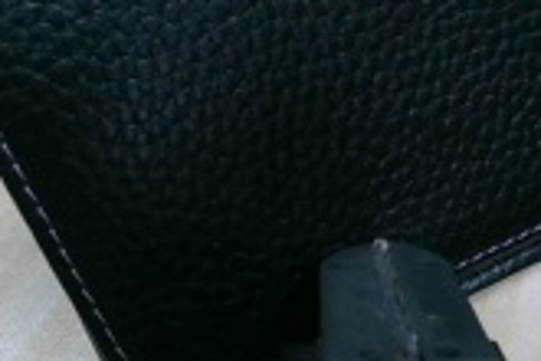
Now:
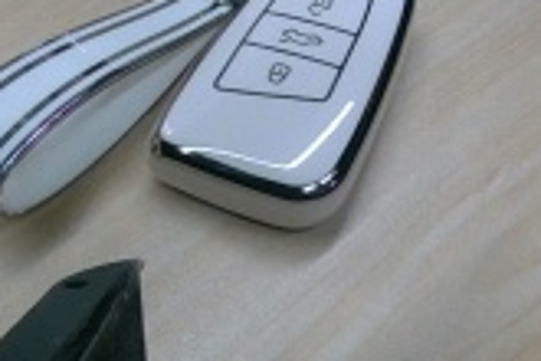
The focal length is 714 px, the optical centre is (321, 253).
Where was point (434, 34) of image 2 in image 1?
out of view
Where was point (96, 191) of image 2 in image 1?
out of view
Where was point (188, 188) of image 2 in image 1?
out of view
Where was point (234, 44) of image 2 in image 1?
out of view
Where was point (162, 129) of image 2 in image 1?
out of view
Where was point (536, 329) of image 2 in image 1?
out of view
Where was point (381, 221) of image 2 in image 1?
out of view
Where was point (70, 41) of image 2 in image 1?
out of view
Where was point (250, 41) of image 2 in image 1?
out of view
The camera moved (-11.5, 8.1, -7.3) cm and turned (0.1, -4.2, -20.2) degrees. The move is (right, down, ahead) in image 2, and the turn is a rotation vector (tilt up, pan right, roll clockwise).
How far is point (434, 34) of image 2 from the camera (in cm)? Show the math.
In image 1: out of view, so can't triangulate
Depth ≈ 17.7 cm
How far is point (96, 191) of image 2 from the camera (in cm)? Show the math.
In image 1: out of view, so can't triangulate
Depth ≈ 14.7 cm
